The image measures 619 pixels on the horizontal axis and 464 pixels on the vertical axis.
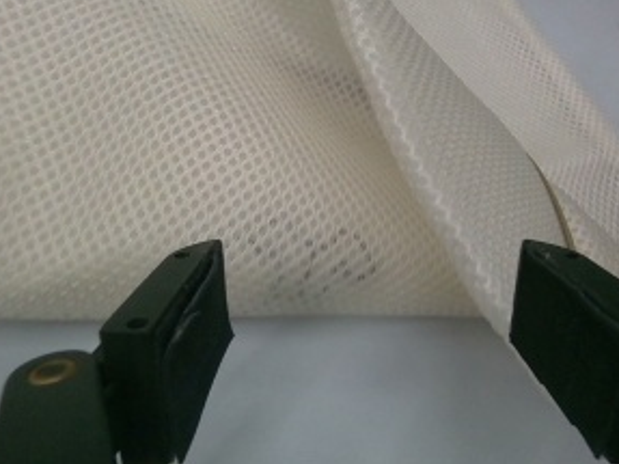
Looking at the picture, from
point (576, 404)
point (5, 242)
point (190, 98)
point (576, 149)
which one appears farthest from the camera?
point (576, 149)

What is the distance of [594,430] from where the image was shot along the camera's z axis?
7.2 centimetres

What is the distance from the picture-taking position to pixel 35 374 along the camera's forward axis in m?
0.066

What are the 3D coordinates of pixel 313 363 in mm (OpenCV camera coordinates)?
(2, 47, 165)

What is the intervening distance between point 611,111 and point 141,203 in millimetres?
275

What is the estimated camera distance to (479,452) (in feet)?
0.531

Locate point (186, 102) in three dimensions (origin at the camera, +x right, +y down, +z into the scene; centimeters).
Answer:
(-3.9, -4.1, 15.2)

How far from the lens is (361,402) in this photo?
16.2 cm

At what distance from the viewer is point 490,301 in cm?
13.2

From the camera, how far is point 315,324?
17.2cm

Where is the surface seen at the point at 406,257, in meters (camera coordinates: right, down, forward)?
(0.034, 0.009, 0.161)

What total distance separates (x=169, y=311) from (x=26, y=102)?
3.80 inches

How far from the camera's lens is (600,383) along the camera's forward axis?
70 millimetres

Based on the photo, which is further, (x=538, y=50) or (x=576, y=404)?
(x=538, y=50)

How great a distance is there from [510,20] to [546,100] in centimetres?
6.5

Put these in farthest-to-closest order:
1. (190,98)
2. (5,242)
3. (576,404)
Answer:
(190,98)
(5,242)
(576,404)

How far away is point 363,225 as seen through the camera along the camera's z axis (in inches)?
6.26

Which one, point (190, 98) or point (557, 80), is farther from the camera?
point (557, 80)

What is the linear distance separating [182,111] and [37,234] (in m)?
0.055

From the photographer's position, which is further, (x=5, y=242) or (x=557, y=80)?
(x=557, y=80)

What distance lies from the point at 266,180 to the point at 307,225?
0.76 inches

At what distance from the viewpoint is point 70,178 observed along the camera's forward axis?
5.32 inches

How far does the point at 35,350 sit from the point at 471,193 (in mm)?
143
